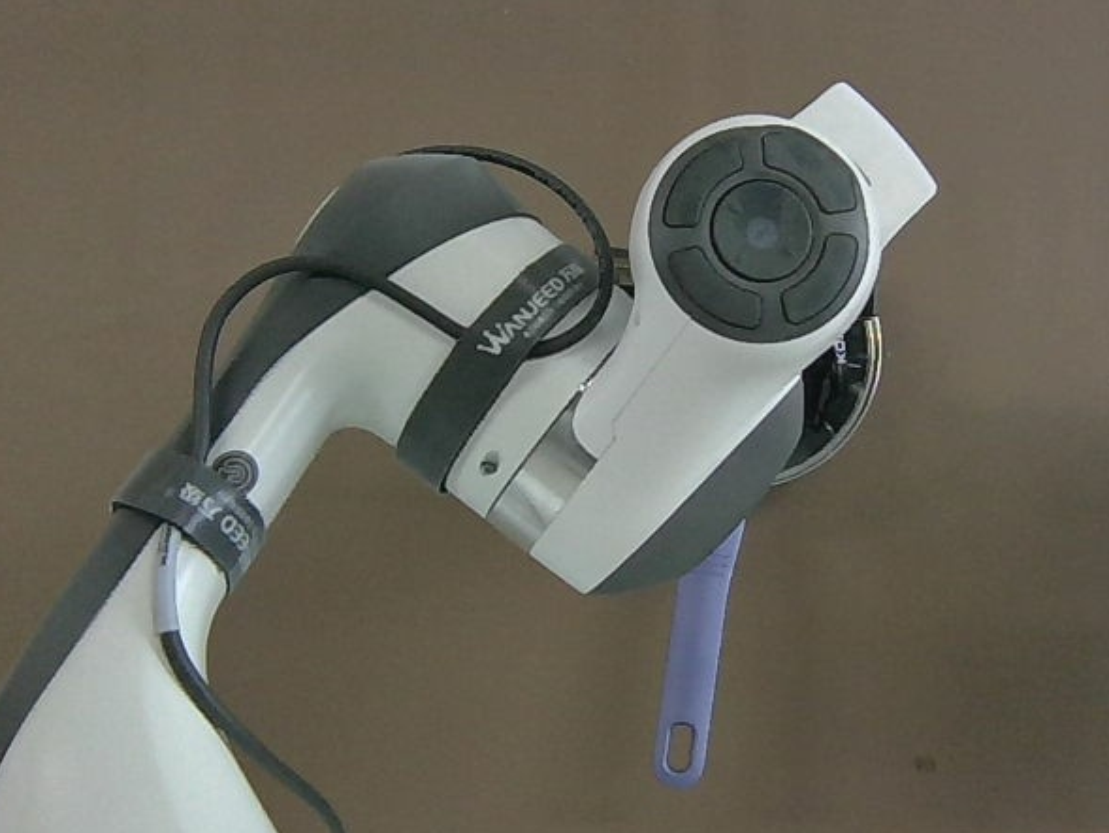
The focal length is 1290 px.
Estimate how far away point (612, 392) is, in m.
0.422
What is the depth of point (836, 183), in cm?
40.8
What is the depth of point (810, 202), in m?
0.403
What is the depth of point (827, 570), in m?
0.865
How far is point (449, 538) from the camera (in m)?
0.862
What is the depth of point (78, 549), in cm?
85.4
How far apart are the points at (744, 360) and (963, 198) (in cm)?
53.9
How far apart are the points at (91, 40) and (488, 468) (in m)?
0.654
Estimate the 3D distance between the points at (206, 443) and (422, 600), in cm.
46.7
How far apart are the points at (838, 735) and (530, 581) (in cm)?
22.9
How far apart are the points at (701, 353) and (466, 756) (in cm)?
53.1
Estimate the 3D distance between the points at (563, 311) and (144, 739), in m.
0.184
